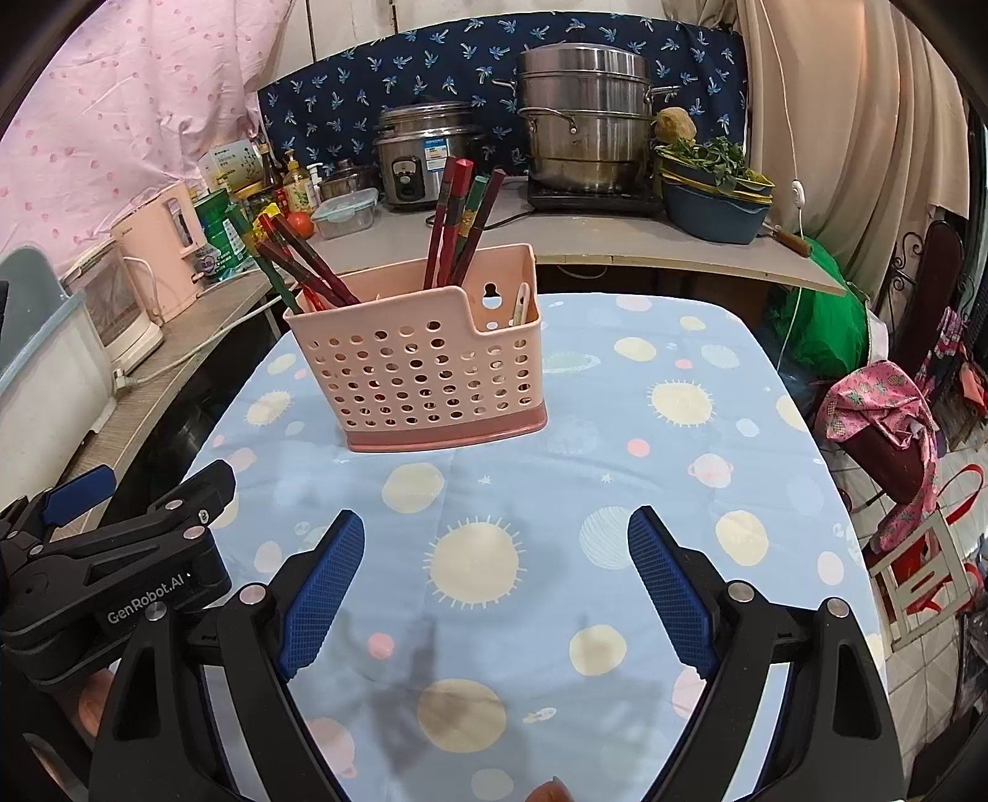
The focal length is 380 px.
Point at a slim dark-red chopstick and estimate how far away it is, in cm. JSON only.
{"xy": [464, 168], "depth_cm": 15.4}
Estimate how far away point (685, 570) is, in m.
0.072
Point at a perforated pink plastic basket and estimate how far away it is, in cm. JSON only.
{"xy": [413, 369], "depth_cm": 27.3}
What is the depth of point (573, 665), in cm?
19.2
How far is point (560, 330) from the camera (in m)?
0.438
